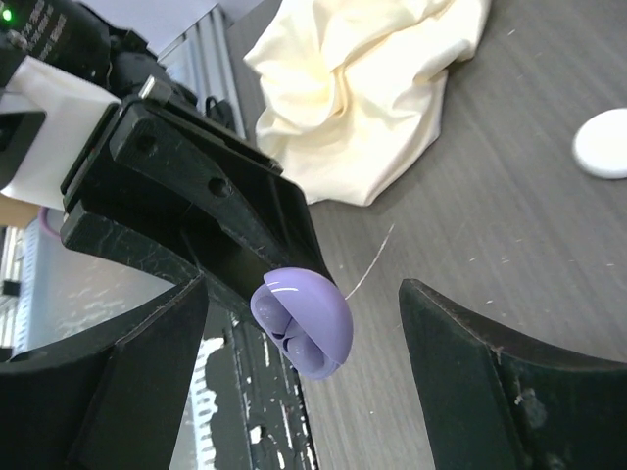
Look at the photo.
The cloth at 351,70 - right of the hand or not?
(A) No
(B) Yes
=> (B)
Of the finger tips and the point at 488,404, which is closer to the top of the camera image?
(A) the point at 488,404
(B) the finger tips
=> (B)
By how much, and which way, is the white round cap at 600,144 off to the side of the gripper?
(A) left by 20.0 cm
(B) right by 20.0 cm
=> (B)
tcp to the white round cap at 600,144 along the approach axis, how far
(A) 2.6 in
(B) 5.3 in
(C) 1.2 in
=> (B)
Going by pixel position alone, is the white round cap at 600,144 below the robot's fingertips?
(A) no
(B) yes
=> (A)
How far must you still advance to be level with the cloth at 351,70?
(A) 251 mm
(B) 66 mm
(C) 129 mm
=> (A)
